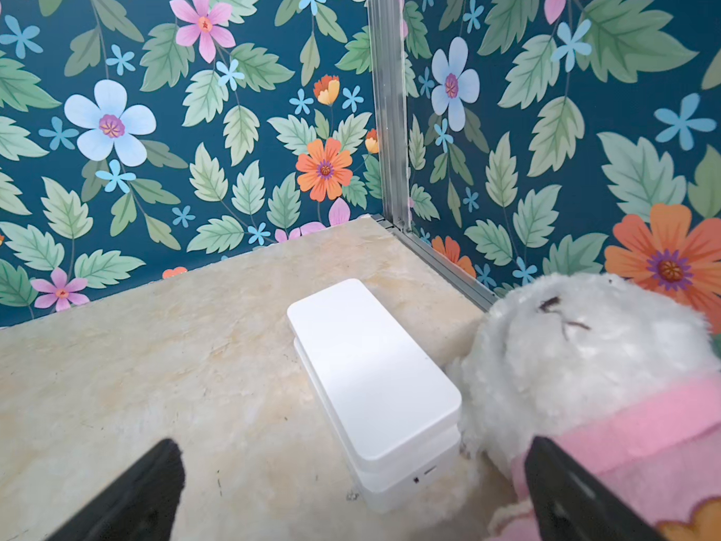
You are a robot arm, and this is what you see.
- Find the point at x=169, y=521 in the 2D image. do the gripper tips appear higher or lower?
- higher
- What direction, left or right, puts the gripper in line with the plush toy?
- right
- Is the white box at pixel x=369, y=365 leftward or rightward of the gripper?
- right
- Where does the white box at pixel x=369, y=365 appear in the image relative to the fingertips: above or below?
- above
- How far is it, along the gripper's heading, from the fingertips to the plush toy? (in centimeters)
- 5.3cm
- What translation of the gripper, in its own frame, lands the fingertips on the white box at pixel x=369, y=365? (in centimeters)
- 1.5cm right, then 7.6cm down, then 11.6cm forward
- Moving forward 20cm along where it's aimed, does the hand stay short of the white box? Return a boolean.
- false
